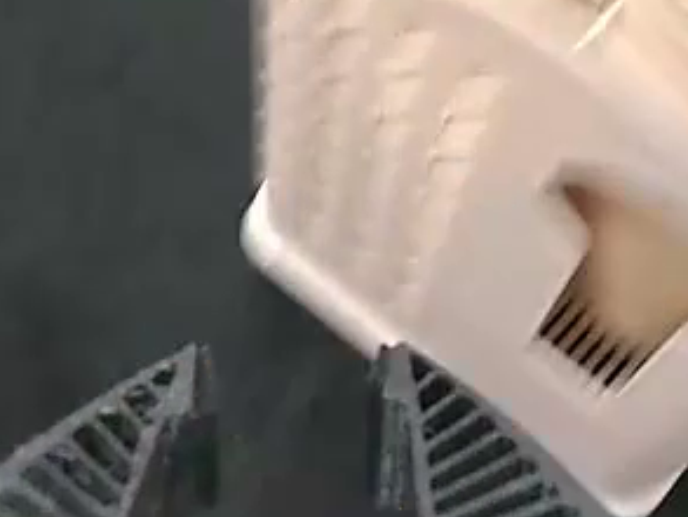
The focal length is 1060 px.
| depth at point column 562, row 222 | 21.6 centimeters |
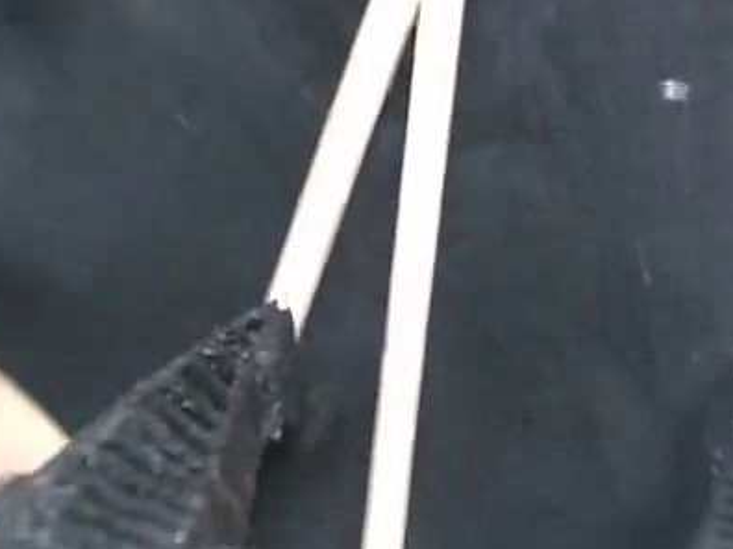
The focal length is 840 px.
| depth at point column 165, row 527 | 8.8 centimeters |
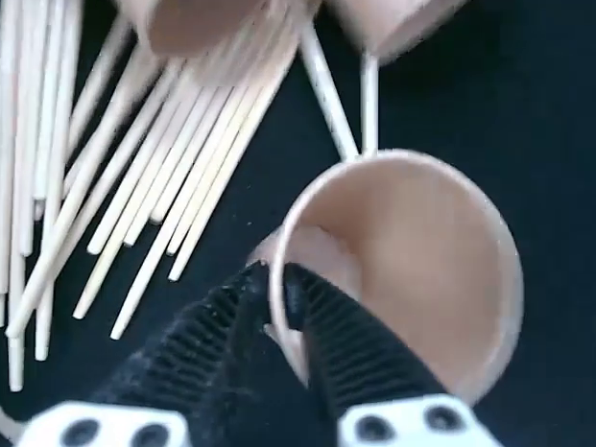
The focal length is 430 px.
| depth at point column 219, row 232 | 20.2 centimeters |
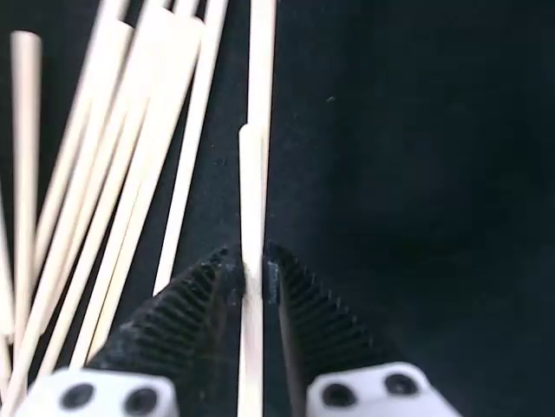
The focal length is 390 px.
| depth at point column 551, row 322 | 18.1 centimeters |
